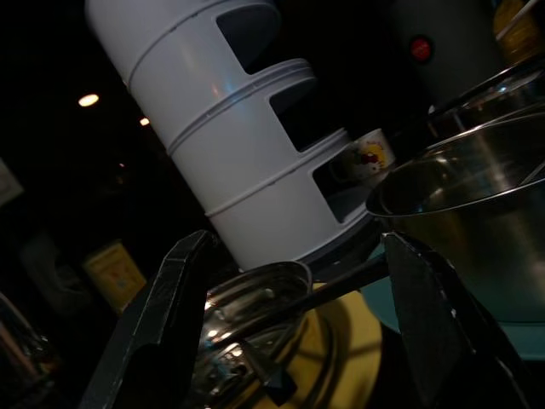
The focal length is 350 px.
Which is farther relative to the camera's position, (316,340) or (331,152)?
(331,152)

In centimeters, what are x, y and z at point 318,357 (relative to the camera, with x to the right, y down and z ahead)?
(2.4, 8.4, 18.5)

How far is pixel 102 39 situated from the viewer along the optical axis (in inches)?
18.43

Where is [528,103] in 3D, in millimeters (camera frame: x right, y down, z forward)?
(214, -81, 291)

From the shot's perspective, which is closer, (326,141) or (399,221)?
(399,221)

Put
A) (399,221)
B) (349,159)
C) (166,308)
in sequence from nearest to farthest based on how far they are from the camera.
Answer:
1. (166,308)
2. (399,221)
3. (349,159)

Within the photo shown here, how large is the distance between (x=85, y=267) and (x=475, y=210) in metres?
0.546

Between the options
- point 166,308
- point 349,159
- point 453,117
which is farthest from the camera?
point 349,159

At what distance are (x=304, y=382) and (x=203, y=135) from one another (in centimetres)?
31.6

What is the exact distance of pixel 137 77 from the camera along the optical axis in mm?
439

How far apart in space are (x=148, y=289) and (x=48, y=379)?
45.0cm

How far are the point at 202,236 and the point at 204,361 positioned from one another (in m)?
0.181

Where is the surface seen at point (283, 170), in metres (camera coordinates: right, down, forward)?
(0.011, -0.035, 0.407)

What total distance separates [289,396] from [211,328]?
0.411ft

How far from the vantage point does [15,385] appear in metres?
0.395

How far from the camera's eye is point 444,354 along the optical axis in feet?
0.234

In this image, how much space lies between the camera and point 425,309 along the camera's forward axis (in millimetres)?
80

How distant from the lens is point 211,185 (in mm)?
440

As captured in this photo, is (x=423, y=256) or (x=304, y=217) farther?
(x=304, y=217)

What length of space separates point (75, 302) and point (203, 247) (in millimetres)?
479

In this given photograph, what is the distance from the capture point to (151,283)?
0.076m

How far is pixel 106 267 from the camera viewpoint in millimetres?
540

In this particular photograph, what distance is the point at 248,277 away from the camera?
297mm
